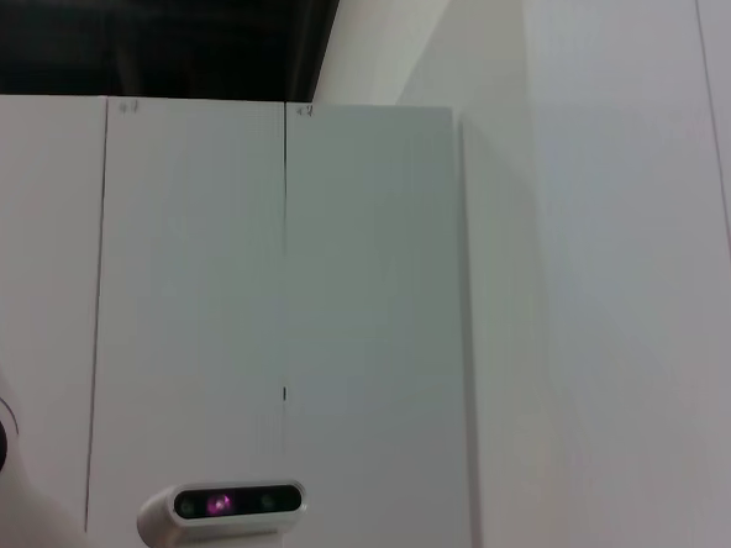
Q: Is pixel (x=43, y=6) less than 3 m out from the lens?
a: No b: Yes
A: a
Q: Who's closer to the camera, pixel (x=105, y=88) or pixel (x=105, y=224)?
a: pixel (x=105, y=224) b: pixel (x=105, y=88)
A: a
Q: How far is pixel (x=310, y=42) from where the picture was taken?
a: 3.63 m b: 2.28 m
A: a
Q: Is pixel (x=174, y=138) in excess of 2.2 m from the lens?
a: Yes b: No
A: b
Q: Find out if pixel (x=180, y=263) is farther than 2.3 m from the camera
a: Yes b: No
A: b
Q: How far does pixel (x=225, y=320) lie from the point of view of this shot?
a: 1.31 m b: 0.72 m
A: a
